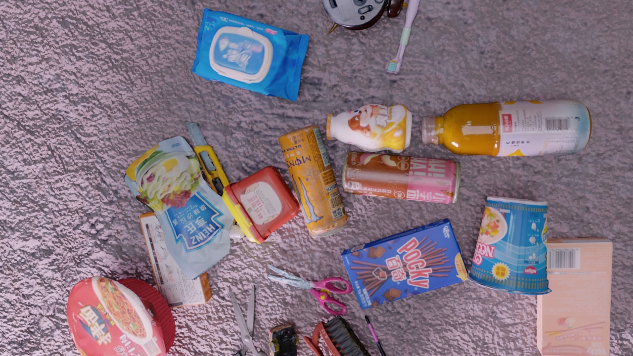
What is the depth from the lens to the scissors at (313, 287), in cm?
66.1
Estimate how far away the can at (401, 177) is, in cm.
59.7
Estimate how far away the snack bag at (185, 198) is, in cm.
64.9
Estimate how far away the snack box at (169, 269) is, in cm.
69.5
